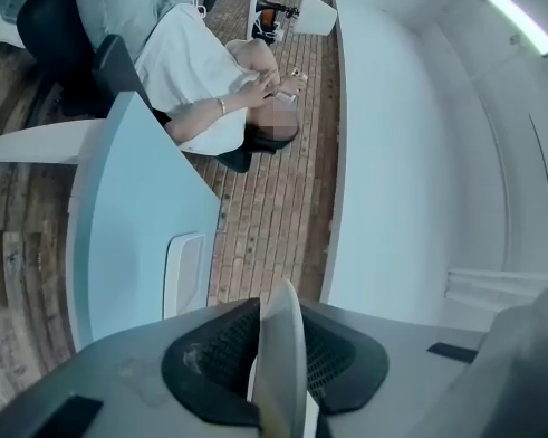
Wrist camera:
**Question:** In this picture, how far from the camera is the point at x=316, y=249? In mm, please.
**Answer:** 1031 mm.

**Question:** Is it the point at x=130, y=212 or the point at x=202, y=293 that's closer to the camera?
**Answer:** The point at x=130, y=212.

**Question:** The point at x=377, y=153 and the point at x=148, y=189: which is further from the camera?
**Answer:** The point at x=377, y=153.

